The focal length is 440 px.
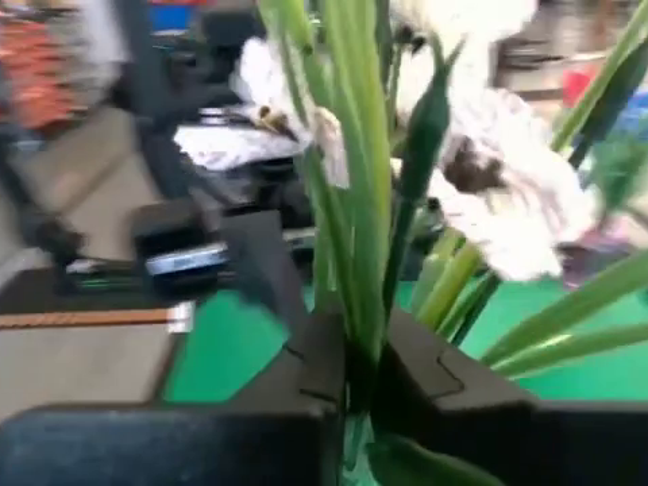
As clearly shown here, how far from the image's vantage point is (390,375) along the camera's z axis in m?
0.079

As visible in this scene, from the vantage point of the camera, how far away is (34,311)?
2.194 metres

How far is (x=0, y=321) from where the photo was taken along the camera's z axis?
2125mm

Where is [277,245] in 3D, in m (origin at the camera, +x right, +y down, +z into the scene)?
(-0.023, 0.001, 0.210)

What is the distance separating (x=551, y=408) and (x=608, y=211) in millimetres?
708

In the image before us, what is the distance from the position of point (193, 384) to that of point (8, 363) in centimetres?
181.2

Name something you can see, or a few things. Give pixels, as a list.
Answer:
- blossoms (506, 203)

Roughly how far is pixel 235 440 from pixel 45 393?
209.6 centimetres

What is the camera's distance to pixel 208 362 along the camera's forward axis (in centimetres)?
61.4

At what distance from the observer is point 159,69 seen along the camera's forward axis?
0.590 m

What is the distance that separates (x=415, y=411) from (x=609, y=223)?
27.41 inches

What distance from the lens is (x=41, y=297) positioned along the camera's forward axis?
90.53 inches

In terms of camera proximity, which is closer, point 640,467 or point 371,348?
point 640,467

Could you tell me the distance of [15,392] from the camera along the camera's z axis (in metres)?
1.712

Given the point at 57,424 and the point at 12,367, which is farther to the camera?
the point at 12,367

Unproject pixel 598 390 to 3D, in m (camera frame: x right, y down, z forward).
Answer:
(0.331, 0.179, 0.542)

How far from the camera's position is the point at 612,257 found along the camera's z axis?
0.640 m

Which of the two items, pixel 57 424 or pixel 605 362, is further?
pixel 605 362
